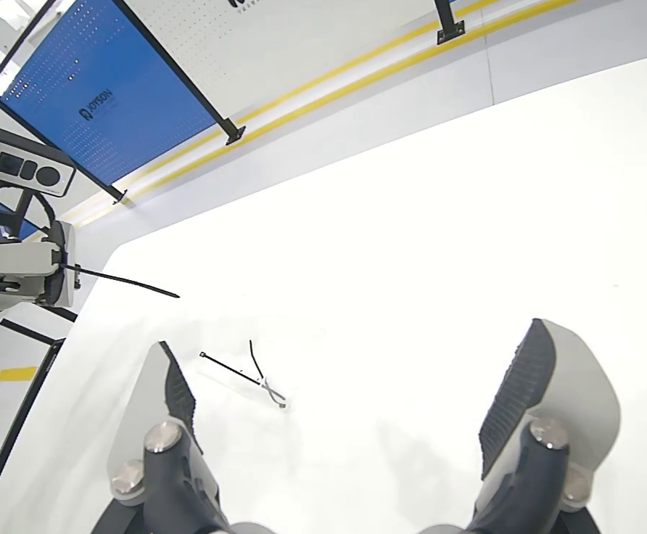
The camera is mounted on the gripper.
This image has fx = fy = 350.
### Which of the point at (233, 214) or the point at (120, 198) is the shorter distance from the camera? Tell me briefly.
The point at (233, 214) is in front.

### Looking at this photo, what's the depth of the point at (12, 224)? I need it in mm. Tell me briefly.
Maybe 333mm.

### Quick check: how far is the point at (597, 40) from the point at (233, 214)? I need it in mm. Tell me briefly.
roughly 1452mm

